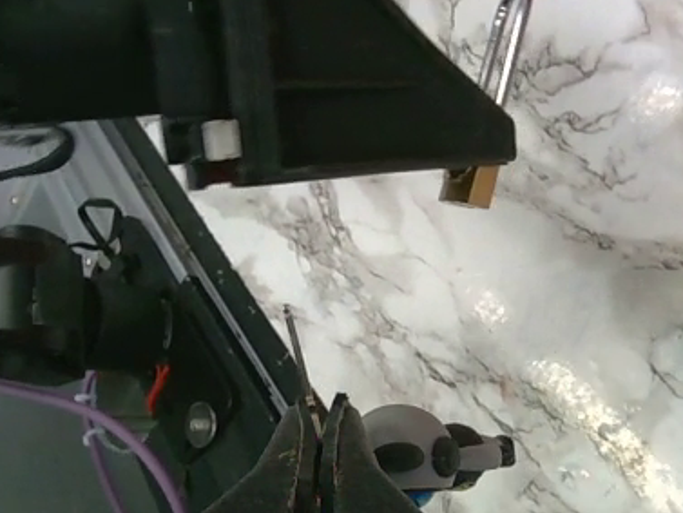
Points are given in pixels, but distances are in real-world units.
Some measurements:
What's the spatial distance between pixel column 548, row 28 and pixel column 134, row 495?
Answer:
roughly 40.8 cm
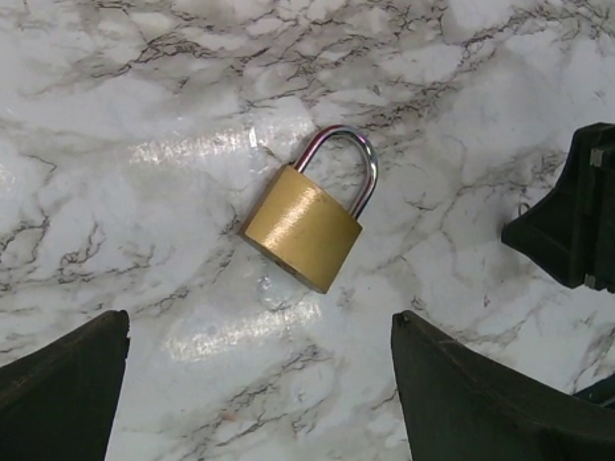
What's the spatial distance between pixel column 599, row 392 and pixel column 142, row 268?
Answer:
roughly 43.3 cm
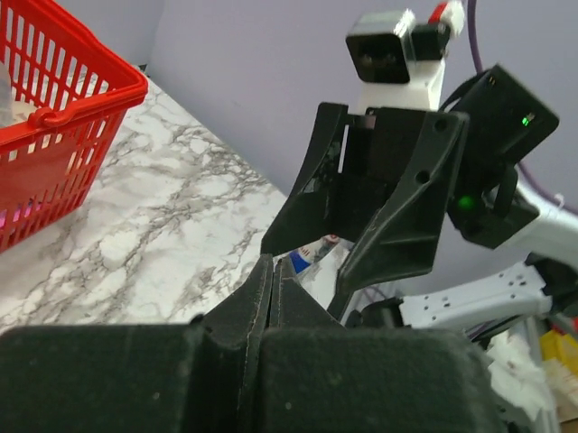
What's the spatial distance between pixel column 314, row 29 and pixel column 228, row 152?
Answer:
roughly 32.3 cm
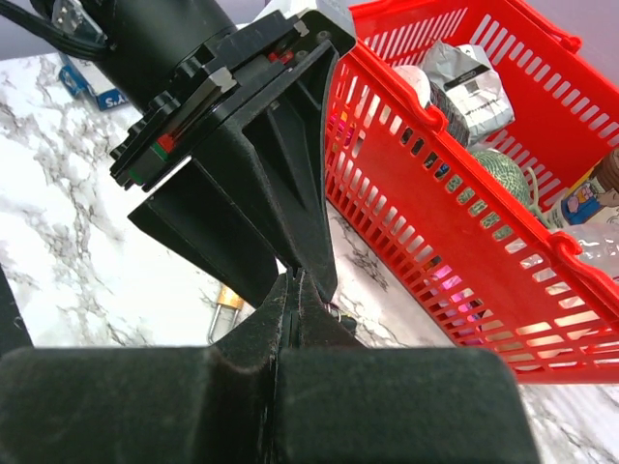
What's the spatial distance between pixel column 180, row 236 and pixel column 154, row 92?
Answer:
roughly 5.8 cm
